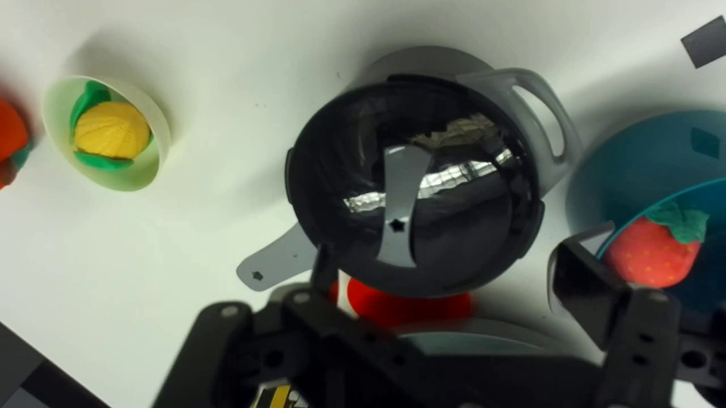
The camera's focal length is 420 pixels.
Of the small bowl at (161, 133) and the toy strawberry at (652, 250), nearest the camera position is the toy strawberry.
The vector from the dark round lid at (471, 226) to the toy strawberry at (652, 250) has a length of 10.8 centimeters.
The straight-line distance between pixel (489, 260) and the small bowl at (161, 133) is 21.8 centimeters.
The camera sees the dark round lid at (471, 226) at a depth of 17.9 centimeters.
